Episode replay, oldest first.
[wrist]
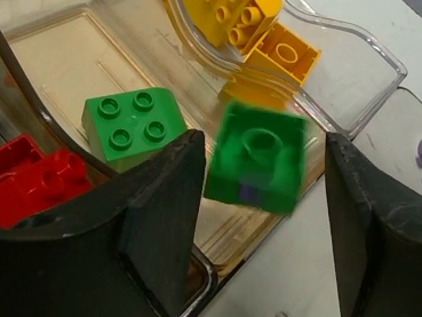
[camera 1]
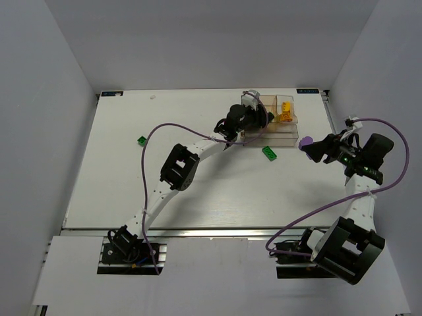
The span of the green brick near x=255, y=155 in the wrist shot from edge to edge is 1.2 in.
